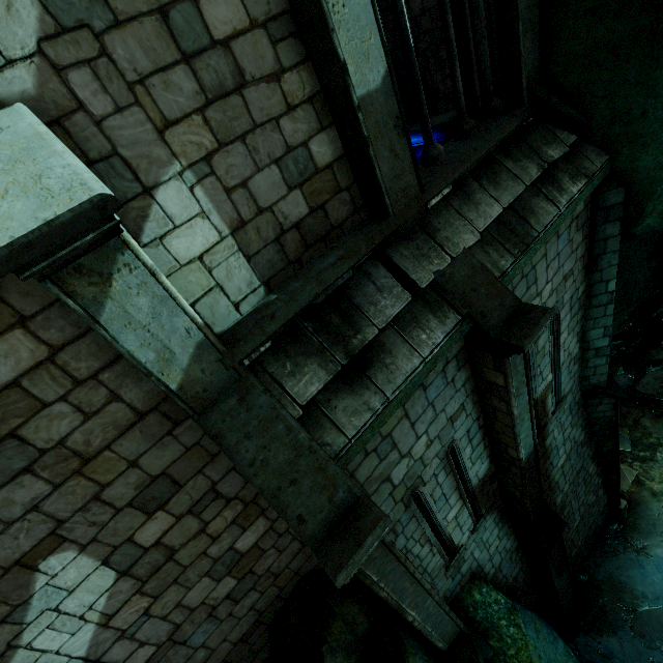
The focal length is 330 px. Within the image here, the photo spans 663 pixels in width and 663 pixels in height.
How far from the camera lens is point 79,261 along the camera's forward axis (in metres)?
2.38

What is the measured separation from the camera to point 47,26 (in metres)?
2.28

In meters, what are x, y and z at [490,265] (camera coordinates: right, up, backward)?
(2.10, 0.87, -4.37)

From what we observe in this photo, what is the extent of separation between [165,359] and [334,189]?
8.71 feet

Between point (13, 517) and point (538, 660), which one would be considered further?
point (538, 660)

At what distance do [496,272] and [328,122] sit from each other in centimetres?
277

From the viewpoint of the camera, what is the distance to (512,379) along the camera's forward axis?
461 cm

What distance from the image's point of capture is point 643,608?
431 inches

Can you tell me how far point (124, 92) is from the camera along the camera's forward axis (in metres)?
2.60

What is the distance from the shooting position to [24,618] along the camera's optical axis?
320cm

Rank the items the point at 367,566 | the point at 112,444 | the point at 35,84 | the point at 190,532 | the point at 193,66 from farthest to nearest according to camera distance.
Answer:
the point at 190,532
the point at 367,566
the point at 112,444
the point at 193,66
the point at 35,84

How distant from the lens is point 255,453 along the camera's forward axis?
3227 millimetres

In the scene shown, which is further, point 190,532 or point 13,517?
point 190,532

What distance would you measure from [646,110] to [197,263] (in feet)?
21.3

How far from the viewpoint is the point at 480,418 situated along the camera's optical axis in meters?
5.69

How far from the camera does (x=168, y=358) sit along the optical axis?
293 cm

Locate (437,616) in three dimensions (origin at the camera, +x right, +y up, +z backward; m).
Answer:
(1.76, -4.74, -5.51)

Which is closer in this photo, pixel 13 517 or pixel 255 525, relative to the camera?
pixel 13 517

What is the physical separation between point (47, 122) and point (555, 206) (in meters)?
5.91

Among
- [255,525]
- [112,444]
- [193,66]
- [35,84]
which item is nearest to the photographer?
[35,84]

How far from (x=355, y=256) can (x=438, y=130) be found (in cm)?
431

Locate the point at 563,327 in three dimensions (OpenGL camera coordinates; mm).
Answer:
(4821, 75, -6902)

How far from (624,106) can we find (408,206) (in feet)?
12.4
